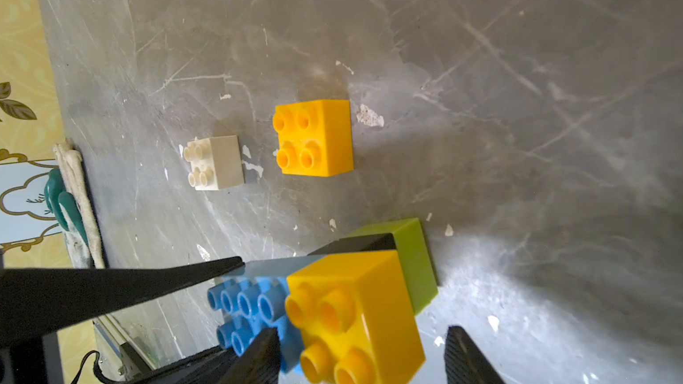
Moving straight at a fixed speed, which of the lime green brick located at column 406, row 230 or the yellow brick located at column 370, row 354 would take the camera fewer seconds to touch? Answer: The yellow brick.
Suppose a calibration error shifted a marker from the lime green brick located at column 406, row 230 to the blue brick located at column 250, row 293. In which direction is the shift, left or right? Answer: Left.
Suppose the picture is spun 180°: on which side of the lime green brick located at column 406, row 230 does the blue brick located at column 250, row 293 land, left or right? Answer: Right.
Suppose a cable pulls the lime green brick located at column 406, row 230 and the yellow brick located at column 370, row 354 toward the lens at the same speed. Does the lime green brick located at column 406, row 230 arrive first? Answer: No.
